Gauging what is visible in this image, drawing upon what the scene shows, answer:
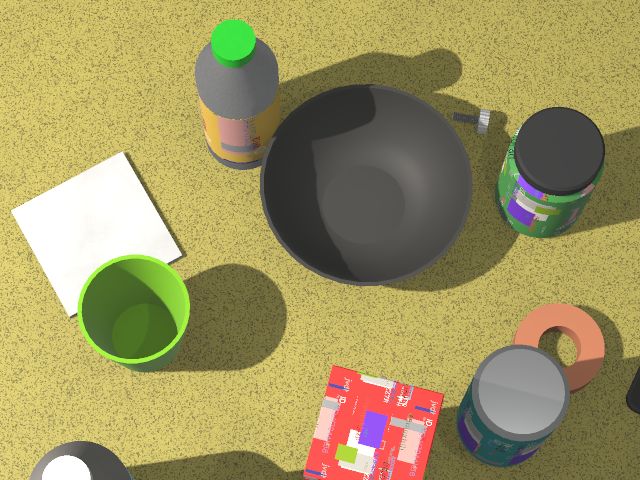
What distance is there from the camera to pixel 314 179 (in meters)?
1.238

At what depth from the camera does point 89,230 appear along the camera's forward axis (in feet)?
4.020

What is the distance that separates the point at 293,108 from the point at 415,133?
0.102 metres

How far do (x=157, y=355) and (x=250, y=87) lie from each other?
0.197 m

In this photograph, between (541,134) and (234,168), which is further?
(234,168)

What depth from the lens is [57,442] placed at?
3.884 feet

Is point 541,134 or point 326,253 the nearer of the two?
point 541,134

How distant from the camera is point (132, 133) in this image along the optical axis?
4.114 ft

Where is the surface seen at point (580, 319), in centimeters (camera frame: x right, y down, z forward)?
(19.4, 5.9, 119.5)

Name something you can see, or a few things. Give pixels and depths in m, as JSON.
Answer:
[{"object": "bottle", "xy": [238, 95], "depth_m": 1.114}]

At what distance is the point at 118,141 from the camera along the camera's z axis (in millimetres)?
1252

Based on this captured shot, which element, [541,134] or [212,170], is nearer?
[541,134]

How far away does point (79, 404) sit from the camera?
3.911ft

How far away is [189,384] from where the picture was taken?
47.14 inches

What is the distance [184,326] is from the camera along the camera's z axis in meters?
1.122

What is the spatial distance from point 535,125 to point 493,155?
0.381 ft

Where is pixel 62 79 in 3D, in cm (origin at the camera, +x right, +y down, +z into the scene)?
(-20.3, -12.7, 126.6)
